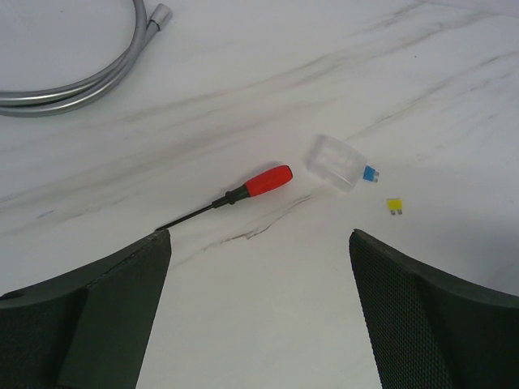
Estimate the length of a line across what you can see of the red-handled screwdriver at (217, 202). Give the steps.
Actual size ≈ 16.4 cm
Opposite edges: (156, 230), (291, 170)
Apparent size = √((291 − 156)² + (230 − 170)²) = 148 px
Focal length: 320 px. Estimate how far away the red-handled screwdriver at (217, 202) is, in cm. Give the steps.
Distance = focal length × actual size / apparent size = 320 × 16.4 / 148 = 35.5 cm
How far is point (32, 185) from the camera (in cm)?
34.0
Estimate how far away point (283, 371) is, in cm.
31.3
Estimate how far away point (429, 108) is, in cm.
46.9
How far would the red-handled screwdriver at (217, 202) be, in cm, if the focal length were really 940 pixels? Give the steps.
Distance = focal length × actual size / apparent size = 940 × 16.4 / 148 = 104.2 cm
